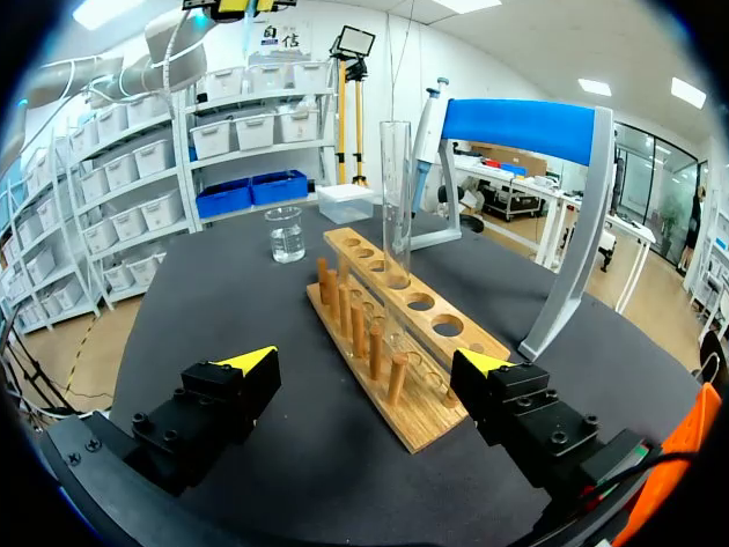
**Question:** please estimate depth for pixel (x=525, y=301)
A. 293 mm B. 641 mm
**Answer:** A.

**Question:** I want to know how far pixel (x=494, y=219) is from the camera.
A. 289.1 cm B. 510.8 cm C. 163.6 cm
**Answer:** A.

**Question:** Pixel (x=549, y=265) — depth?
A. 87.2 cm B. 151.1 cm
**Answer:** B.

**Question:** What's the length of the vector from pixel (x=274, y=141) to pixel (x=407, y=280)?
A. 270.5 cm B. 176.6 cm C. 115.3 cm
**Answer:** B.

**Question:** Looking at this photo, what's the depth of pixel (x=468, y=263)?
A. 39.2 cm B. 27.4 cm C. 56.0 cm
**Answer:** A.

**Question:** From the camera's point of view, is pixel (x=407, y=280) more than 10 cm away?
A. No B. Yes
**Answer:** B.

